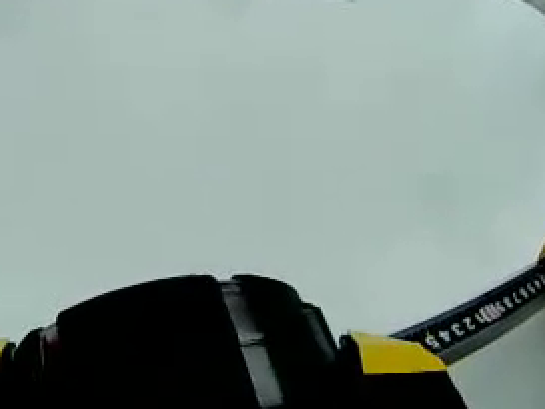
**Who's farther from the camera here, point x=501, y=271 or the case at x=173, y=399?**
Point x=501, y=271.

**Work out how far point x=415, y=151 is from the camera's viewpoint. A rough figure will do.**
305 millimetres.

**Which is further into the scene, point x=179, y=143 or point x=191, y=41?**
Point x=191, y=41.

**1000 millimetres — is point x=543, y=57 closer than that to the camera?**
Yes.

